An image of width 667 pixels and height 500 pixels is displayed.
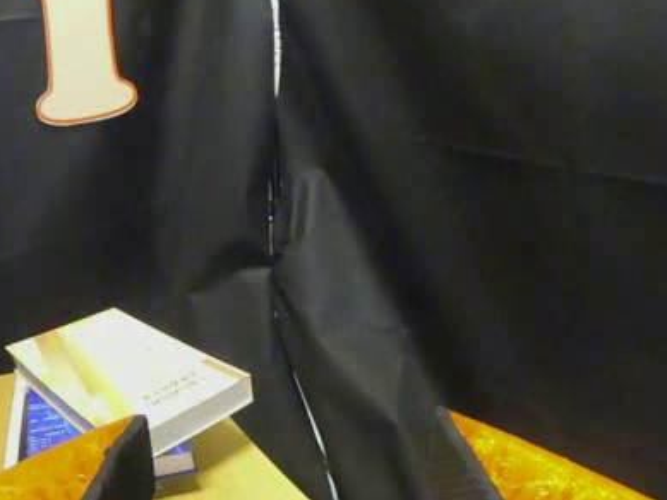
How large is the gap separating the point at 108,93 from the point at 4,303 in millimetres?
391

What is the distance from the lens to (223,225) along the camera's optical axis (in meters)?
0.881

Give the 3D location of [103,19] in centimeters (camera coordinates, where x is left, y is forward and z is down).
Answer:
(34.2, 69.6, -38.8)

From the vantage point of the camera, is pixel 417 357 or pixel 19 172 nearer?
pixel 19 172

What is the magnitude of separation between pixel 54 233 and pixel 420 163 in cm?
53.1

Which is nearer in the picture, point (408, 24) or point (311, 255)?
point (408, 24)

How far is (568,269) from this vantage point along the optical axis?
1.849 feet

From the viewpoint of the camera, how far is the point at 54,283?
0.740 m

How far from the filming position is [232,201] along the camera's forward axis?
2.865 feet

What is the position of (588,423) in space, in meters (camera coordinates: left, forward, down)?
(-0.315, 0.592, 0.248)

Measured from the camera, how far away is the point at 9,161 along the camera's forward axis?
2.139 ft

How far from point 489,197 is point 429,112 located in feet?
0.460

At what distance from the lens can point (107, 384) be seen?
52.1cm

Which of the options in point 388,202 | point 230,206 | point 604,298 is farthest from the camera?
point 230,206

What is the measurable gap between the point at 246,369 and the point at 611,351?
1.980 ft

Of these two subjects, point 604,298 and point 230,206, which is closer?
point 604,298

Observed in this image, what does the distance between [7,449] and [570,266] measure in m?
0.657

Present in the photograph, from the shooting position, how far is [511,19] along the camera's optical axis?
0.509 meters

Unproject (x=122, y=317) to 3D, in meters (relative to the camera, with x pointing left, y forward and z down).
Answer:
(0.267, 0.658, 0.103)

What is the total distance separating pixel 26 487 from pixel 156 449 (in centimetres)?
41.6

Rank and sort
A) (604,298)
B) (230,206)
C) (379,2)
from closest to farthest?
(604,298) → (379,2) → (230,206)

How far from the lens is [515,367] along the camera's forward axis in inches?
25.89

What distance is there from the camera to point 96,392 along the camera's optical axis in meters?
0.504
